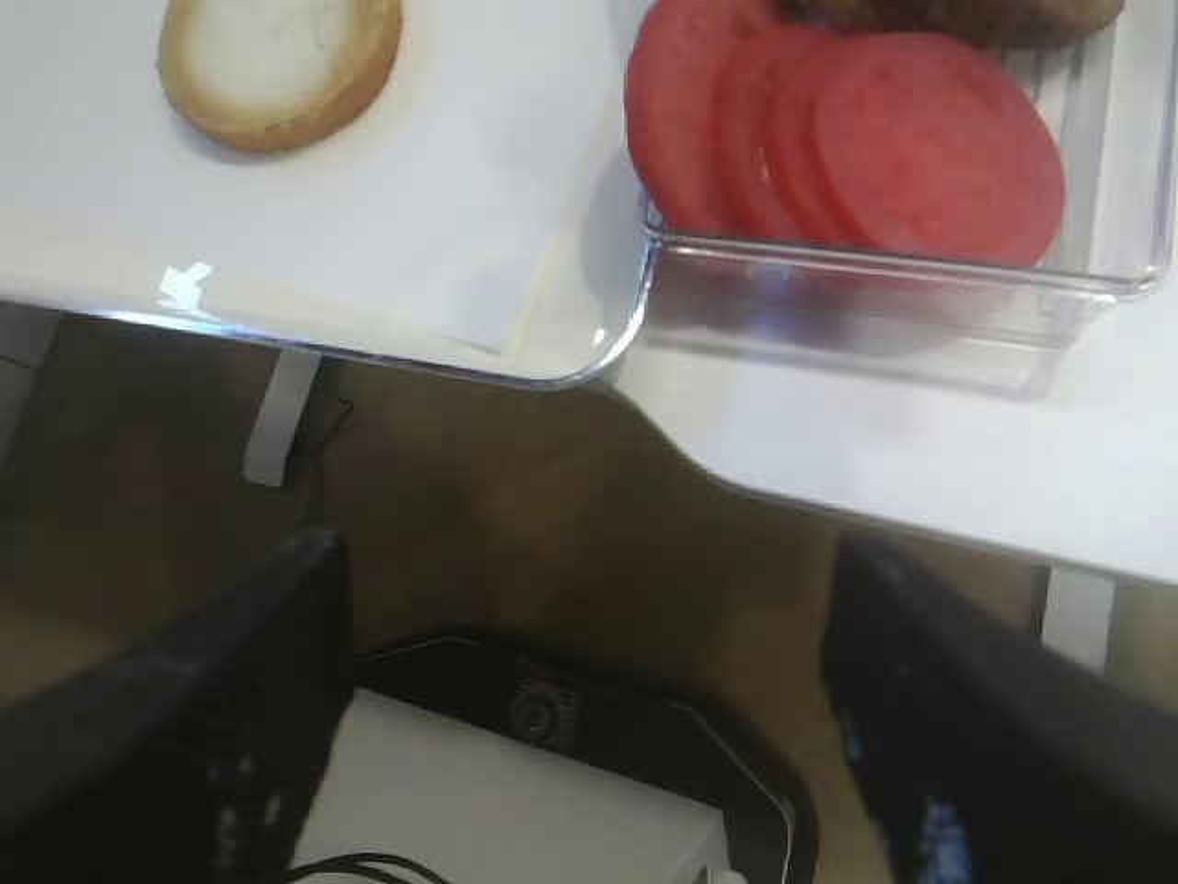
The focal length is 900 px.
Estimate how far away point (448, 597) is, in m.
1.199
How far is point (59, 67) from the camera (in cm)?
38.6
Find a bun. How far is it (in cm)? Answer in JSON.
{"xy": [267, 74], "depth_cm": 33.6}
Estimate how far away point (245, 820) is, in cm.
9.0
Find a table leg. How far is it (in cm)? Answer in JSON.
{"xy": [297, 369], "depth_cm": 133.2}
